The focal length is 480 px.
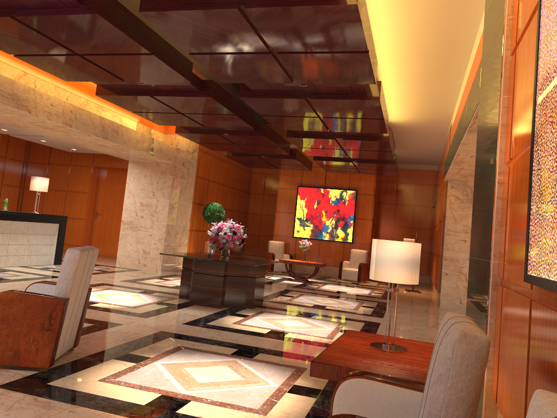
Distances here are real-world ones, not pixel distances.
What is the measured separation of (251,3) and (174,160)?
8.28 metres

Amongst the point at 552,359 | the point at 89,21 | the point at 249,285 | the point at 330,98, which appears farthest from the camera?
the point at 249,285

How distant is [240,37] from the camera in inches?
204

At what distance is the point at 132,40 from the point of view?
5.56m

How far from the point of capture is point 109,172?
14.7m

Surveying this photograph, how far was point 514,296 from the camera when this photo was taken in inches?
109

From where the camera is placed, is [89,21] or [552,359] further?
[89,21]

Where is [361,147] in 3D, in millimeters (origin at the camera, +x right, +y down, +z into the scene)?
(1828, -924, 10624)

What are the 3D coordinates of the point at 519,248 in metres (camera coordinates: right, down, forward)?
(1.37, 0.33, 2.74)

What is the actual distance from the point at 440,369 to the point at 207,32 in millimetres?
4284

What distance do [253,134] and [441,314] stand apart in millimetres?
5289

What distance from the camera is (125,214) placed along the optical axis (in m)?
12.5

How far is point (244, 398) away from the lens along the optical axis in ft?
11.8

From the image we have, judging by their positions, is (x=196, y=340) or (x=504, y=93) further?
(x=196, y=340)

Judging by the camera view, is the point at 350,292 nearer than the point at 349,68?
No

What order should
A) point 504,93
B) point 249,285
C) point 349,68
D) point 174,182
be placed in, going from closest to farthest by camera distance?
point 504,93
point 349,68
point 249,285
point 174,182

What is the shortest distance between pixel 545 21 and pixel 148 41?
15.4 ft

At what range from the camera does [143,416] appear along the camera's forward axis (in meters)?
3.09

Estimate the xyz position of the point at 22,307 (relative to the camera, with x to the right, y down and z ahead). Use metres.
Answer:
(-1.98, 0.91, 3.72)

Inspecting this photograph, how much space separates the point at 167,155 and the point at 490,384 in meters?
9.88

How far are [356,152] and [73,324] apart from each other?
824 centimetres

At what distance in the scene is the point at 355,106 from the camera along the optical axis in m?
7.42

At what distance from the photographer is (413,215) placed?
17.2 metres
